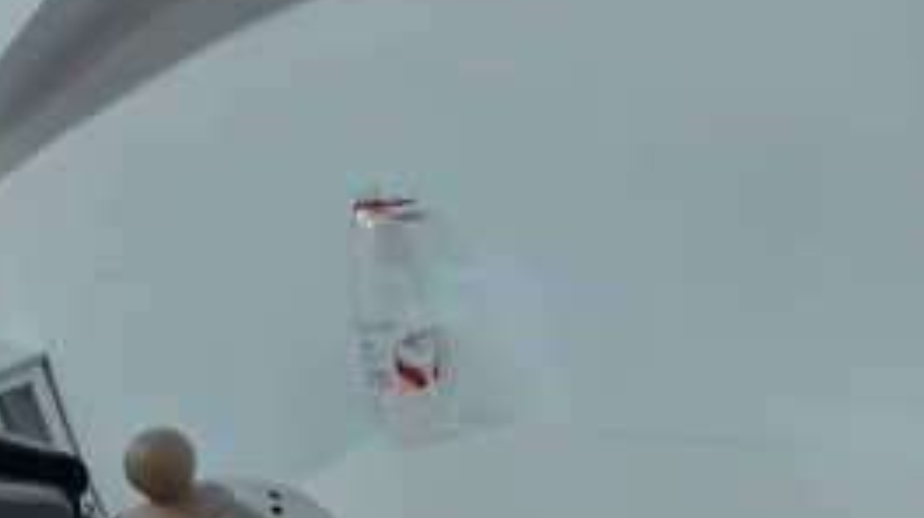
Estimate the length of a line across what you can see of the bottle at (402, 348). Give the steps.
True span ≈ 29.2 cm
Endpoints: (377, 195), (417, 441)
Apparent span = sqrt((417 - 377)^2 + (441 - 195)^2) = 249 px
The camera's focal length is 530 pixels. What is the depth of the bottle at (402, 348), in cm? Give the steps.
Distance from the camera = focal length * true span / apparent span = 530 * 29.2 / 249 = 62.2 cm
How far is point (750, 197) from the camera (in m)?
0.44
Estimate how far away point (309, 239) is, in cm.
69.0
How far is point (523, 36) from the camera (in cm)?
47.8
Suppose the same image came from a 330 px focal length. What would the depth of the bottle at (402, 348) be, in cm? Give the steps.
Distance from the camera = focal length * true span / apparent span = 330 * 29.2 / 249 = 38.7 cm
